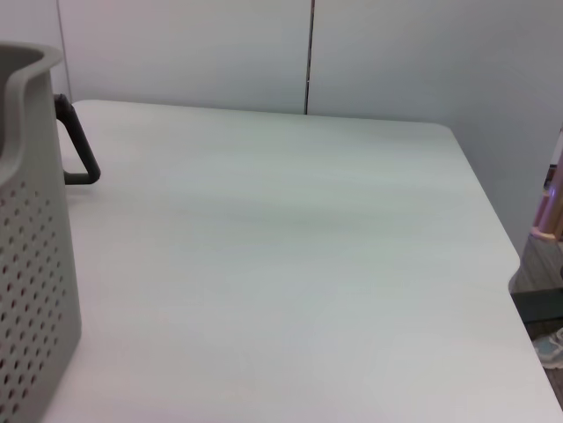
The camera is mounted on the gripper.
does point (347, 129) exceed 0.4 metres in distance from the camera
yes
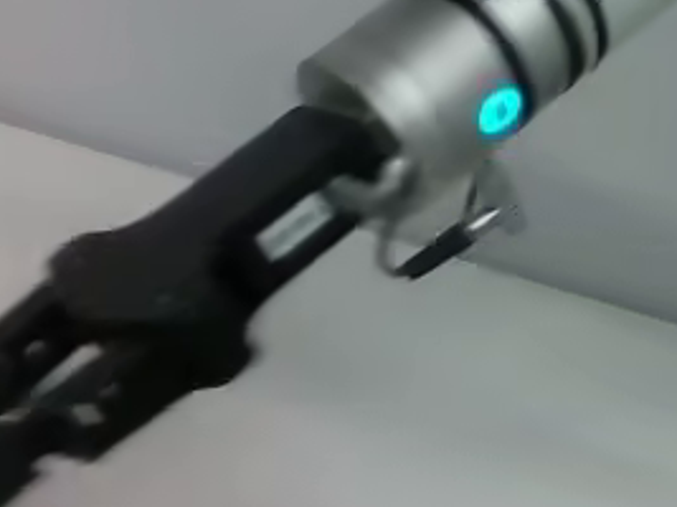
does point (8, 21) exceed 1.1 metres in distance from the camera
no
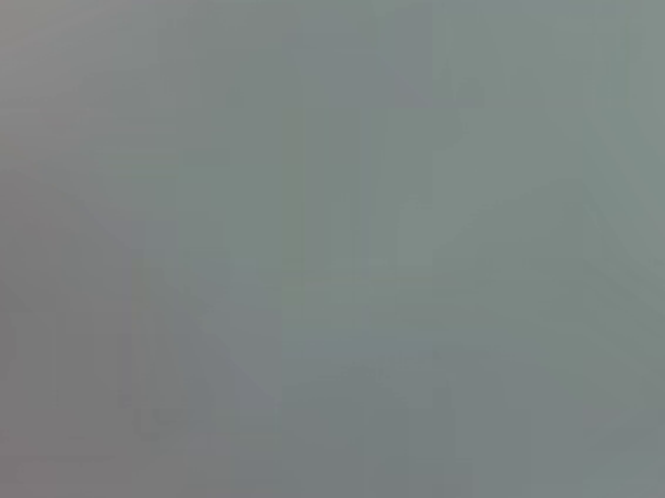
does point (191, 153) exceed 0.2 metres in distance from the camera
yes
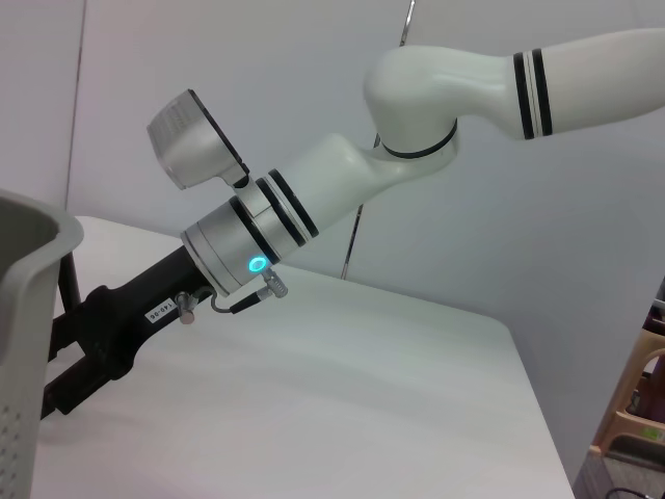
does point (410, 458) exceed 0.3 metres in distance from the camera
yes
